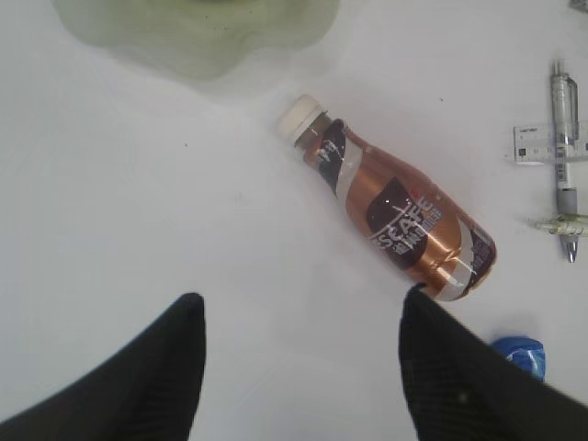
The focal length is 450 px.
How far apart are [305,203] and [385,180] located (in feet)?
0.228

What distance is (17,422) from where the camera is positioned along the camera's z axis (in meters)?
0.065

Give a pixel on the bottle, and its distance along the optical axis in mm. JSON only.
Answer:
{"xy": [395, 216], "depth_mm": 278}

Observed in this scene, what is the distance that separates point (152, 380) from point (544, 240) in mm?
331

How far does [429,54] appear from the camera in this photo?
0.324 meters

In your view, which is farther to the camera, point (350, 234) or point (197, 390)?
point (350, 234)

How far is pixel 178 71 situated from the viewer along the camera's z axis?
0.319 metres

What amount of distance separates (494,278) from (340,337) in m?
0.122

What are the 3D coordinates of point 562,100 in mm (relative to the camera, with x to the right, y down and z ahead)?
(189, -74, 321)

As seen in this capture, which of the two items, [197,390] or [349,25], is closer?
[197,390]

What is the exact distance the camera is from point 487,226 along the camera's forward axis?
0.334 m

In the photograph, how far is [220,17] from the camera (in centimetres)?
31.6

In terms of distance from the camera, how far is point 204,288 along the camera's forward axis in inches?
12.96

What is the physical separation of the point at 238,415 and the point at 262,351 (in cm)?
5.1

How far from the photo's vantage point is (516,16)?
0.325 metres

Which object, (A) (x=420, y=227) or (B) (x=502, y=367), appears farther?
(A) (x=420, y=227)

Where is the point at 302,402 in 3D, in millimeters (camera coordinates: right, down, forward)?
(6, 146, 337)

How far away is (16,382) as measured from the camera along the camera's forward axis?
0.329 meters
